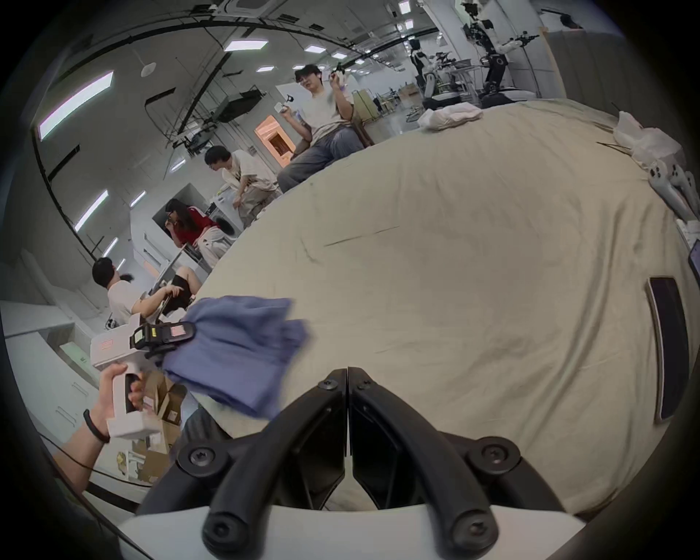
[request] Which sits in front relative to the camera, point (222, 295) or the blue shirt at pixel (234, 348)?
[reply] The blue shirt at pixel (234, 348).
[request] How much depth separates point (525, 357) from point (330, 193)? Roughly is fine.
[reply] About 525 millimetres.
[request] How far do you reckon the blue shirt at pixel (234, 348) is from point (239, 282)? Roughly is fine.
[reply] About 379 millimetres.
[request] Estimate how far from the lens point (187, 274) is. Roughly is fine.
[reply] About 1251 millimetres.
[request] Point (525, 357) is how far from point (187, 274)? Roughly is fine.
[reply] About 1778 millimetres.
[request] Report the depth value at point (239, 282). Roughly is fine.
[reply] About 597 millimetres.
[request] Of point (404, 342) and point (515, 380), is the latter farther from the camera?
[reply] No.
[request] Taking depth into account, what's the distance between point (330, 193) and point (404, 342)? Roughly is fine.
[reply] About 585 millimetres.
